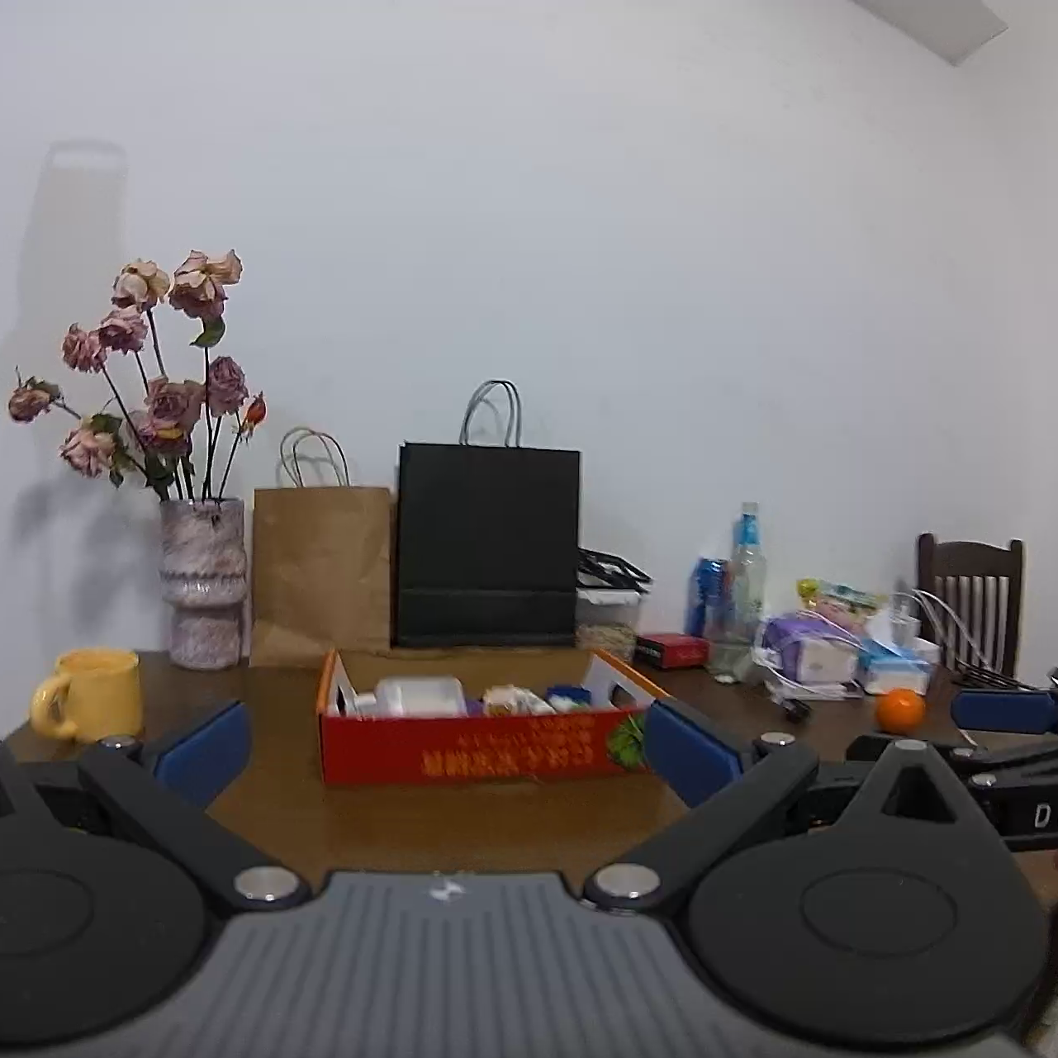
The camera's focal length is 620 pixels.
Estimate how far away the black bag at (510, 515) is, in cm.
86.0
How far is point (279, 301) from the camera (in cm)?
88.4
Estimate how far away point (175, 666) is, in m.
0.82
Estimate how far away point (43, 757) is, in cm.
48.0
